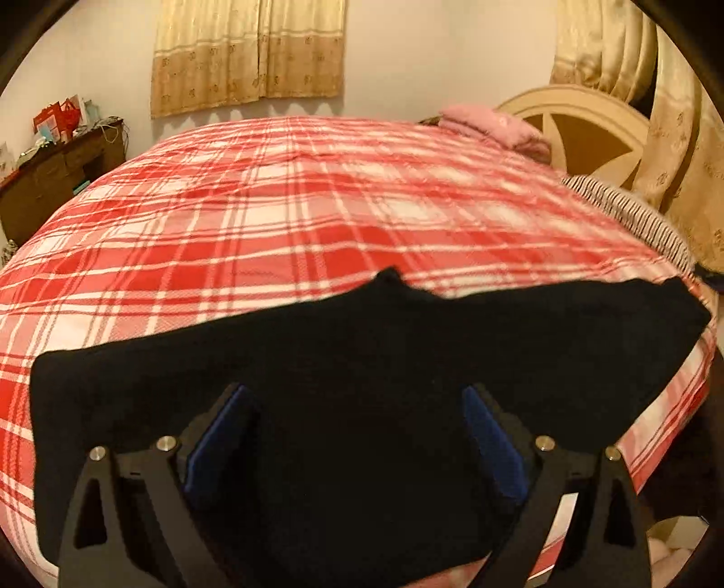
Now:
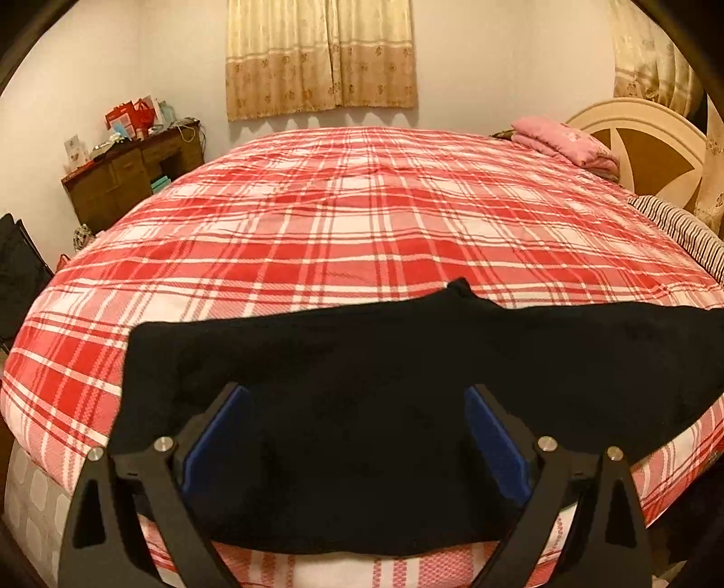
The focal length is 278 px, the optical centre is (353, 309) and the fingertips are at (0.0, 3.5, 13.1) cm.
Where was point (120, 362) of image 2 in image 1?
[29, 401]
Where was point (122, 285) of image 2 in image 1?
[30, 308]
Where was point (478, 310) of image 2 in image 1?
[420, 302]
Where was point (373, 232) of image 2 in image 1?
[289, 222]
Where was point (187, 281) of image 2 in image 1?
[90, 297]
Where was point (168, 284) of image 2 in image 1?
[71, 302]
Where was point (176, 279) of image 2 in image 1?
[79, 295]
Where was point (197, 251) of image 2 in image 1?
[103, 260]
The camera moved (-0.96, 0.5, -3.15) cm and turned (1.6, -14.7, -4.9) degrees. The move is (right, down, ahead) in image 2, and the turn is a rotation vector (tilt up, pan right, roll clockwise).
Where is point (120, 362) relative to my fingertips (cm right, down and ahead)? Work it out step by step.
In image 1: (29, 401)
Lens distortion: too large to triangulate
Depth by eye ~ 16.0 cm
Right of the camera ~ -18.5 cm
Down from the camera ~ 4.2 cm
From the fingertips = (right, down, depth) - fingertips = (-18.5, 4.2, 16.0) - (0.0, 3.5, 13.1) = (-18.5, 0.7, 2.9) cm
Between the fingers? no
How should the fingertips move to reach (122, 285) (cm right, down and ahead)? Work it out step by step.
In image 1: (30, 308)
Lens distortion: too large to triangulate
Depth by eye ~ 22.1 cm
Right of the camera ~ -24.6 cm
Down from the camera ~ -2.6 cm
From the fingertips = (right, down, depth) - fingertips = (-24.6, -2.6, 22.1) - (0.0, 3.5, 13.1) = (-24.6, -6.1, 9.0) cm
Between the fingers? no
